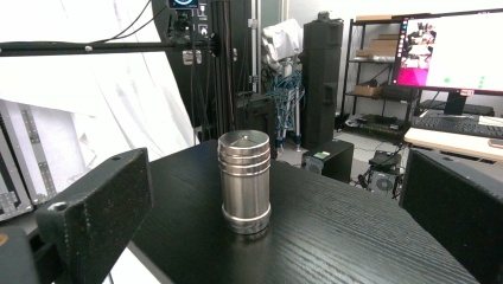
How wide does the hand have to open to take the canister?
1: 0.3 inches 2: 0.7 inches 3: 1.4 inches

3: 1.4 inches

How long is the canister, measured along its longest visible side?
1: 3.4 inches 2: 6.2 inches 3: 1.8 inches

1: 3.4 inches

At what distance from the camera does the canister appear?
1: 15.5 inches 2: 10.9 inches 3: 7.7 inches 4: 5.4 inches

3: 7.7 inches

